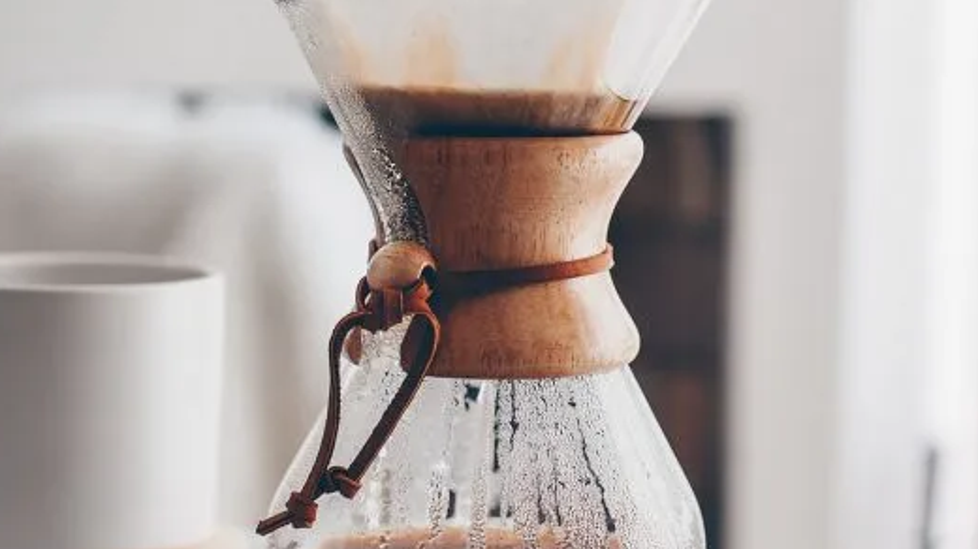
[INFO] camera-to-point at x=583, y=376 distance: 37.3 inches
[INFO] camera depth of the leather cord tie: 36.6 inches
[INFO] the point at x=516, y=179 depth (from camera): 37.0 inches
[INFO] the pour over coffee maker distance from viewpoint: 36.8 inches
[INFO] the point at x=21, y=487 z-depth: 41.7 inches
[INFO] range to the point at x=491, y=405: 37.1 inches
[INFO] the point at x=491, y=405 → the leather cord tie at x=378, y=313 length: 1.8 inches
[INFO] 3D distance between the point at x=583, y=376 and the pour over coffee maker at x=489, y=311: 1.5 inches
